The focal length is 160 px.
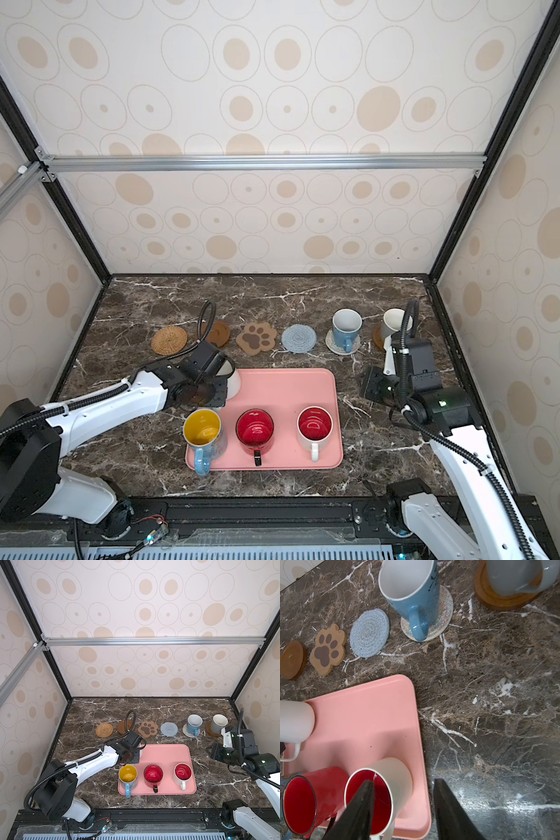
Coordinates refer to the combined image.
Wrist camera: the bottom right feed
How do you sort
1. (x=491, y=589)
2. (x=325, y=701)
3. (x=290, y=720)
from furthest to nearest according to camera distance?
(x=325, y=701) → (x=290, y=720) → (x=491, y=589)

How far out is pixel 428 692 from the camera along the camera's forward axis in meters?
0.294

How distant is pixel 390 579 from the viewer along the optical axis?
23.0 cm

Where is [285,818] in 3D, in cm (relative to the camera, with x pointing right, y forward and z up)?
(-23.7, 25.3, -19.6)

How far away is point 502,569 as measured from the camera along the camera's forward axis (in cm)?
21.1

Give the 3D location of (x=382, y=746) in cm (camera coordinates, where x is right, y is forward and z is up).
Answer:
(-7.5, 30.6, -8.7)

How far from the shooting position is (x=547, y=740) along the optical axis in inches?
9.30

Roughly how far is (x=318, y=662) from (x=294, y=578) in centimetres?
35.7

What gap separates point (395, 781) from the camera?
227mm

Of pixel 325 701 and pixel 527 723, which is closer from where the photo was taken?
pixel 527 723

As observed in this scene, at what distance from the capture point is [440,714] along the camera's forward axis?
0.283 meters

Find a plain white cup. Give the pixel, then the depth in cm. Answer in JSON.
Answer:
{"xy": [284, 721], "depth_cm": 29.9}

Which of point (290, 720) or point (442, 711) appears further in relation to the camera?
point (290, 720)

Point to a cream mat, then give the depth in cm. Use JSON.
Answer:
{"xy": [446, 608], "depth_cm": 29.3}

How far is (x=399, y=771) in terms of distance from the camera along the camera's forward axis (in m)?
0.253

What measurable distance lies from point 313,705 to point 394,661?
241 mm

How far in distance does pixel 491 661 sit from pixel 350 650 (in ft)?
0.992

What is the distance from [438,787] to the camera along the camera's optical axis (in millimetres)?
88

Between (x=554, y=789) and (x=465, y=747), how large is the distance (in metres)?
0.119
